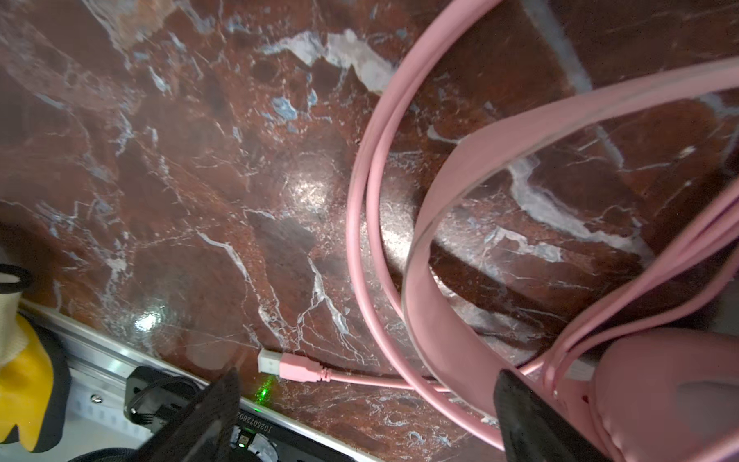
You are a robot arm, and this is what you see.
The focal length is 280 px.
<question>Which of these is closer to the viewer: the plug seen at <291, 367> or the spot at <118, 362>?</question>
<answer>plug seen at <291, 367></answer>
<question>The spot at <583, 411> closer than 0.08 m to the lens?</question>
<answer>No</answer>
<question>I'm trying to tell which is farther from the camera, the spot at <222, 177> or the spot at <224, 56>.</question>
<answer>spot at <222, 177></answer>
